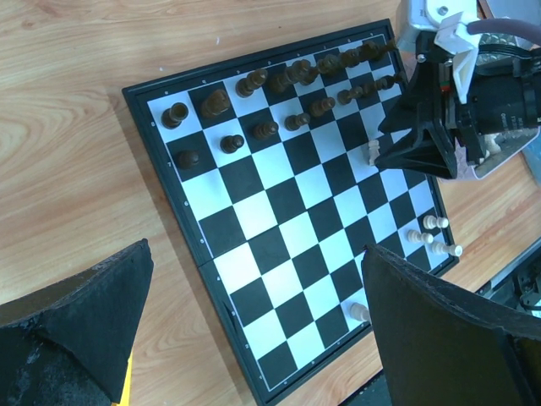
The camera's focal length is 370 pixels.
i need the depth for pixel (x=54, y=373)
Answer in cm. 7.6cm
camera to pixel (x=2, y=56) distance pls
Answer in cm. 26.5cm
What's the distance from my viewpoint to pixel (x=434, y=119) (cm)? 27.8cm
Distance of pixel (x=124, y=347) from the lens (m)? 0.117m
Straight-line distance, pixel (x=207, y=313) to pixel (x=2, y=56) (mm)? 266mm
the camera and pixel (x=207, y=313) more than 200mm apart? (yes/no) yes
